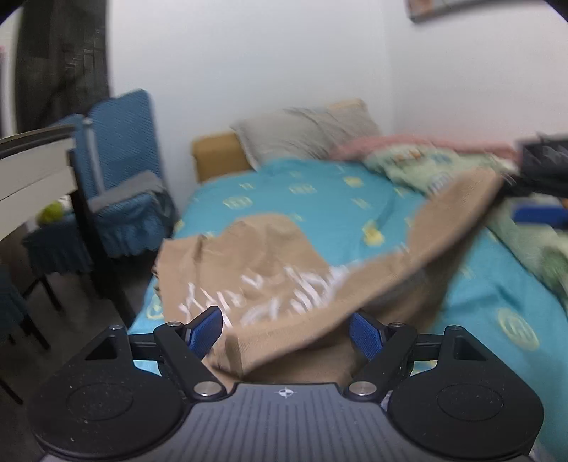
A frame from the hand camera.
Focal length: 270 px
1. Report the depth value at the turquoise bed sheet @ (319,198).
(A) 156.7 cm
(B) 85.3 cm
(B)
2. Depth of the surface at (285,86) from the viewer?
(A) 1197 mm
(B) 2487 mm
(A)
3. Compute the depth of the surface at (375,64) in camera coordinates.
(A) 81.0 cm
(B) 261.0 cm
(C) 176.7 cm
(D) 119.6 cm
(D)
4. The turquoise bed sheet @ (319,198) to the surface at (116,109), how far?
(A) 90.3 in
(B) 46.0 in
(B)
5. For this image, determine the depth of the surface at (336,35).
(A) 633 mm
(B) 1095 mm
(B)
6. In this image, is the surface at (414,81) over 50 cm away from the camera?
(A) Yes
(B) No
(A)
